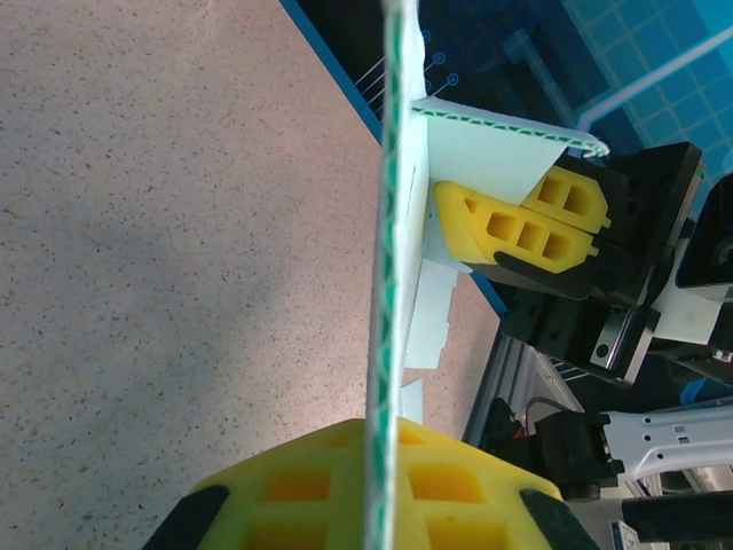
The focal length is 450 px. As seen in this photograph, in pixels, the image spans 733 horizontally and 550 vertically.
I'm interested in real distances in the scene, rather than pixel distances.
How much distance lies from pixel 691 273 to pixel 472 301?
554 millimetres

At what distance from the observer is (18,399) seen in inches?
10.10

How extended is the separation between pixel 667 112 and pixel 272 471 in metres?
0.69

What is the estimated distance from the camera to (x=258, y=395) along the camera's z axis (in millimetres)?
369

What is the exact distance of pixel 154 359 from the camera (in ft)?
1.05

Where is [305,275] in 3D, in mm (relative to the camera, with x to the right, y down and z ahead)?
(-64, 1, 465)

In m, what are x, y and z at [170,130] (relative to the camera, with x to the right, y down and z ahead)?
(-0.184, -0.135, 0.414)

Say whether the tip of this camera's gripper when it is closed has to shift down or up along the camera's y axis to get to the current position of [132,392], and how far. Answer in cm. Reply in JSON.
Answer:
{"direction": "down", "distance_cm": 4.6}

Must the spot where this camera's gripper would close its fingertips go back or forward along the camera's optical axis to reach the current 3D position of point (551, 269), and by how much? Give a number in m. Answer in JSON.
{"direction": "forward", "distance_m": 0.081}

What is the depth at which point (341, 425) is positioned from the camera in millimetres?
83

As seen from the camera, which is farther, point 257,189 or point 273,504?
point 257,189

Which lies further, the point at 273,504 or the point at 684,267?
the point at 684,267

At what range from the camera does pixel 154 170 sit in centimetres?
38.5

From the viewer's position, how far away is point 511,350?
28.68 inches

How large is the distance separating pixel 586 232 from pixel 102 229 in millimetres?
325

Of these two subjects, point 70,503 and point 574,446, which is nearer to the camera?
point 70,503

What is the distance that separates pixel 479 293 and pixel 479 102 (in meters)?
0.30

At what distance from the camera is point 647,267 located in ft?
0.57

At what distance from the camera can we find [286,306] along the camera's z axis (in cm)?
42.9

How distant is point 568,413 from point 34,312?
1.630ft

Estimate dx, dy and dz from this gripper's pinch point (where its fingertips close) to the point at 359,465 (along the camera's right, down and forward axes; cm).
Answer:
(-0.2, -0.5, -2.5)

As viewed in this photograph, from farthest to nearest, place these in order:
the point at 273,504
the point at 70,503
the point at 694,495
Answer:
the point at 694,495 → the point at 70,503 → the point at 273,504

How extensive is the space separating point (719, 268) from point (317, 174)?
46.1cm

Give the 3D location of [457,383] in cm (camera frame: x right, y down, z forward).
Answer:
(11.8, 14.1, 57.9)

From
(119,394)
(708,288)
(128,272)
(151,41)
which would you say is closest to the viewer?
(708,288)

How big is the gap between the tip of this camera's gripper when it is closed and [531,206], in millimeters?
121

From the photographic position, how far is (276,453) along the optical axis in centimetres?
7.3
